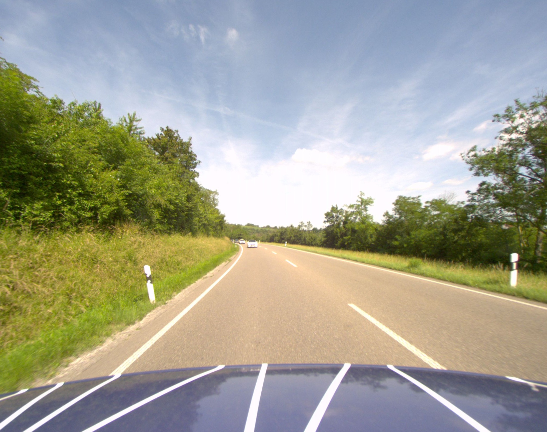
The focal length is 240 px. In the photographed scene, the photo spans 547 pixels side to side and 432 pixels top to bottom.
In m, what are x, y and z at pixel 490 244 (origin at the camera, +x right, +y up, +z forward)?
(23.10, -3.18, 26.65)

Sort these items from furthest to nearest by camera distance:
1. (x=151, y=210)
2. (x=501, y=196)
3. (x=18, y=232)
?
(x=501, y=196) → (x=151, y=210) → (x=18, y=232)

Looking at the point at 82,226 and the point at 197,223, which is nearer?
the point at 82,226

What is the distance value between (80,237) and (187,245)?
1006 centimetres

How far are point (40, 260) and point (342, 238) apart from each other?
59997 millimetres

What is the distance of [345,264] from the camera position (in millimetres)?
14910

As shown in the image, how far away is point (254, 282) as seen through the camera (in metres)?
9.16

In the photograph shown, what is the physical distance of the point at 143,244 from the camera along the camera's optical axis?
40.0 ft

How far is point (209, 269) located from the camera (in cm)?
1293

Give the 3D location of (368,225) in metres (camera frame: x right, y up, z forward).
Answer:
(17.31, -1.91, 45.34)

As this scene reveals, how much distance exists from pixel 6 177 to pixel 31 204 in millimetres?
1177

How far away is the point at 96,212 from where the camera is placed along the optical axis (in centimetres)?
1040

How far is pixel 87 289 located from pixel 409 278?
11.1 metres

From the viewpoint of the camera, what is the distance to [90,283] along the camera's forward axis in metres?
6.58

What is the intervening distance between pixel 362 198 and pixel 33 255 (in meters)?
47.7

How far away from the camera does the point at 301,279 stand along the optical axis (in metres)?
9.62

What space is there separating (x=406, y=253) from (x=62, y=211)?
40620 mm

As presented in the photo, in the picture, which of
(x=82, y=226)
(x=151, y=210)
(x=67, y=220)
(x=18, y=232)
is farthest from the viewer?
(x=151, y=210)

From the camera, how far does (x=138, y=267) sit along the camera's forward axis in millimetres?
9862

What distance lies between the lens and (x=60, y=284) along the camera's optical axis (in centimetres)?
601

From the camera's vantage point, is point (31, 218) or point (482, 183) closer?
point (31, 218)

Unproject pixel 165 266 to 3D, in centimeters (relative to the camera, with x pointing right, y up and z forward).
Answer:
(-538, -253, 1175)

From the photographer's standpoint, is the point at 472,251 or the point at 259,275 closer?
the point at 259,275
